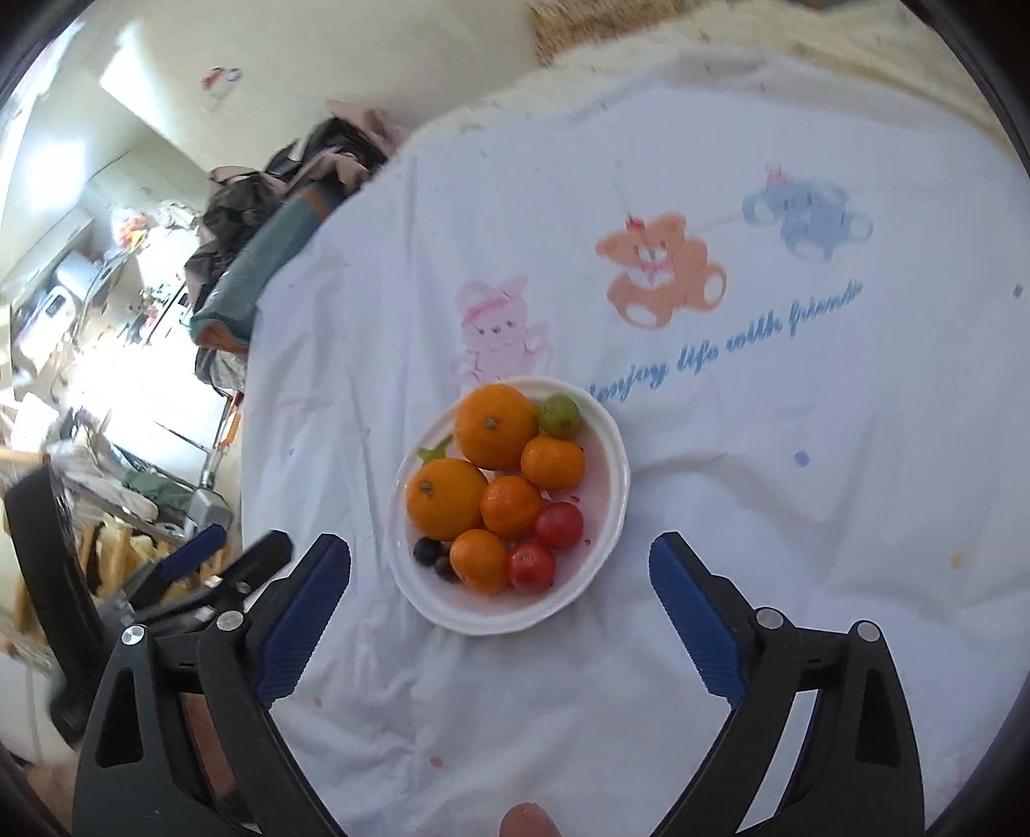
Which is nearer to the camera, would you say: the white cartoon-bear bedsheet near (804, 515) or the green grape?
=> the white cartoon-bear bedsheet
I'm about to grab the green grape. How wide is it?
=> 3.1 cm
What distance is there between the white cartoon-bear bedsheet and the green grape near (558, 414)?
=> 17.4 cm
